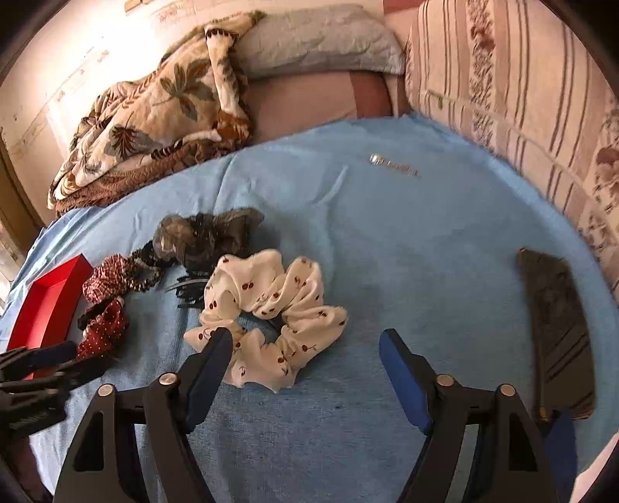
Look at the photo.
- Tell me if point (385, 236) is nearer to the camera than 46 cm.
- yes
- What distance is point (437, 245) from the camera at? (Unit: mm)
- About 188 mm.
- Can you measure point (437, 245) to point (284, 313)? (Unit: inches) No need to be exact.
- Around 6 in.
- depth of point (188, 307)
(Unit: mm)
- Its depth is about 191 mm.
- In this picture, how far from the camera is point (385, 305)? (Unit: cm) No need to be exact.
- Somewhere near 16 cm.
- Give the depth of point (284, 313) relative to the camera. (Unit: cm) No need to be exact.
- 13 cm, roughly.
